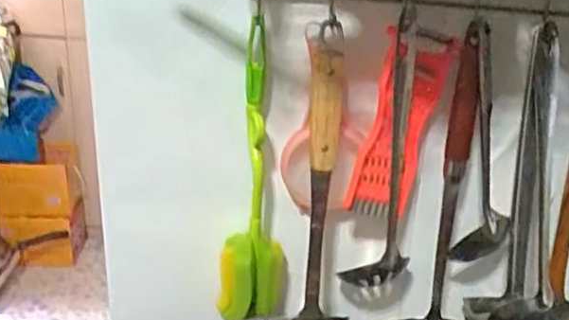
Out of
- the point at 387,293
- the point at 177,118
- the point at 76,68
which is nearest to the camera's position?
the point at 387,293

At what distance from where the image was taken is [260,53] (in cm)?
58.3

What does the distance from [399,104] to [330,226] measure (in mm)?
148

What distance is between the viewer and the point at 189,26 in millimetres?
573

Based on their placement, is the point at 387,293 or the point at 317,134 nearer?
the point at 317,134

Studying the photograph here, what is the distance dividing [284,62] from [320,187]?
4.53 inches

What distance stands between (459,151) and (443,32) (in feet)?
0.340

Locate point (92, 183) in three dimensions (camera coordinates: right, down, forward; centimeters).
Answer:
(-71.8, 8.8, 247.7)

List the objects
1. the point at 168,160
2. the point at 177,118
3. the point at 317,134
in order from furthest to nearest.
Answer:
the point at 168,160 → the point at 177,118 → the point at 317,134

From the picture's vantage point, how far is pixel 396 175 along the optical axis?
0.582 meters

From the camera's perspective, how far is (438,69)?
0.562 meters

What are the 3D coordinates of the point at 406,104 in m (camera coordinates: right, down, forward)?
(0.106, -0.048, 0.556)

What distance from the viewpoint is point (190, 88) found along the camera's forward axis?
2.300 feet

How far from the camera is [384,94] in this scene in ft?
1.770

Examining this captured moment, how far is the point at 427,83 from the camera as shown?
0.564 meters

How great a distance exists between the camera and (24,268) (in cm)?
259.2

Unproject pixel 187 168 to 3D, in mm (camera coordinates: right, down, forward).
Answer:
(-125, 11, 849)

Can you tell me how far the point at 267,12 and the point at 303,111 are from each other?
0.299ft

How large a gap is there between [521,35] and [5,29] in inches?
78.54

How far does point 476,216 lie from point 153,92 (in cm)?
40.0

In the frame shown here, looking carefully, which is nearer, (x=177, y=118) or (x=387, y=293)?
(x=387, y=293)

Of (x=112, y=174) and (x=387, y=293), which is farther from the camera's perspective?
(x=112, y=174)

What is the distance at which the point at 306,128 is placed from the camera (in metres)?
0.574
